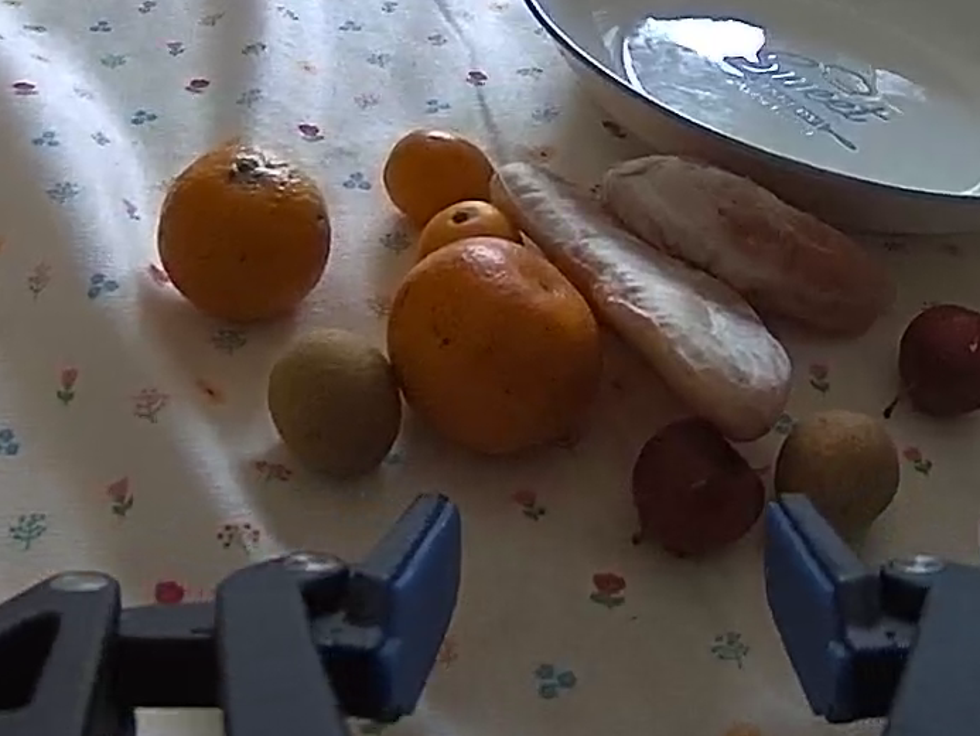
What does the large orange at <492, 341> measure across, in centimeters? 3.9
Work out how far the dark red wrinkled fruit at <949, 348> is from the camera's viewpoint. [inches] 9.2
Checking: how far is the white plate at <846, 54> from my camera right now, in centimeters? 36.8
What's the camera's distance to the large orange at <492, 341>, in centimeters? 19.5
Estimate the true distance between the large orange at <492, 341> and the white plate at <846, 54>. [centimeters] 22.2
